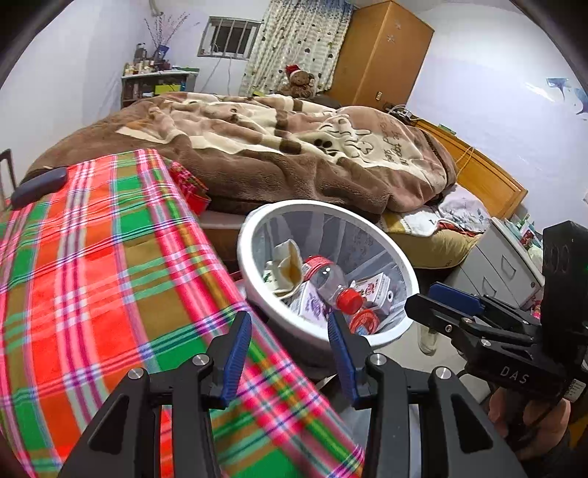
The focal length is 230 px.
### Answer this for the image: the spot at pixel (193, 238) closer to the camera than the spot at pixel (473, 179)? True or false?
true

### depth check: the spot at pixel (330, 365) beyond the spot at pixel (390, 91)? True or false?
false

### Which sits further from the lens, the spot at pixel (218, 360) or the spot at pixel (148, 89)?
the spot at pixel (148, 89)

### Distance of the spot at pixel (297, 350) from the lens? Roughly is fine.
21 cm

